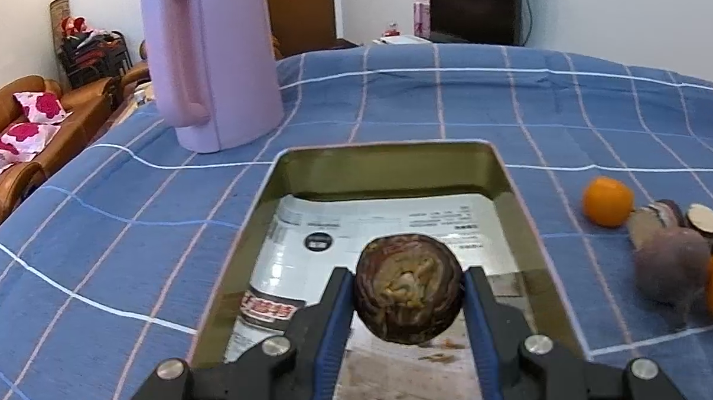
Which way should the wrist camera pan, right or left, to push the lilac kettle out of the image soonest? right
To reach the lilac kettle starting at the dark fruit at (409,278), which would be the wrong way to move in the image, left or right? right
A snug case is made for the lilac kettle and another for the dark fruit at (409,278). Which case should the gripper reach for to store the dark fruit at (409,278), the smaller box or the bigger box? the smaller box
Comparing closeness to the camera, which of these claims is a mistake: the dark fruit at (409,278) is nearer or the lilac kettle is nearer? the lilac kettle is nearer
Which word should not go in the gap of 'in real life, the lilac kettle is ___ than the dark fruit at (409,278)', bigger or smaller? smaller
